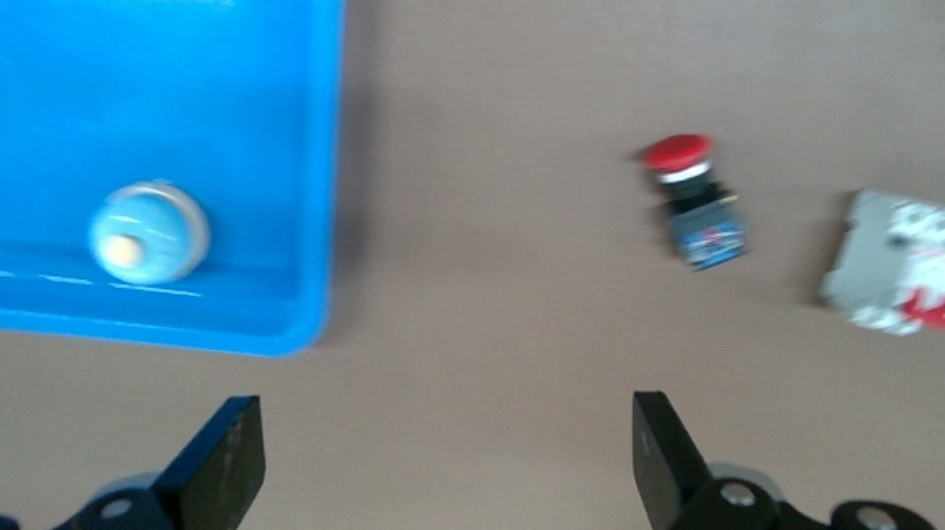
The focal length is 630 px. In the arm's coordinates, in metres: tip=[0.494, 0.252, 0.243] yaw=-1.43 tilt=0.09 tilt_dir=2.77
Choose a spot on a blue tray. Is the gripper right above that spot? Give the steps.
Blue tray: pixel (147, 44)
Going straight down, the gripper lands at: (485, 193)
Error right in the picture ≈ -0.209 m
Error up in the picture ≈ 0.098 m
Picture right, in the arm's axes = (cos(yaw), sin(yaw)) = (cos(-1.43), sin(-1.43)) = (0.140, -0.990)
Picture up, in the arm's axes = (-sin(yaw), cos(yaw)) = (0.990, 0.140)
Move = error right * picture right + error up * picture up = -0.209 * (0.140, -0.990) + 0.098 * (0.990, 0.140) = (0.068, 0.221) m
Goal = tip + move = (0.494, 0.252) + (0.068, 0.221) = (0.562, 0.473) m
Distance to move = sqrt(0.068^2 + 0.221^2) = 0.231 m
Lined up (within 0.02 m)? 0.231 >= 0.02, so no
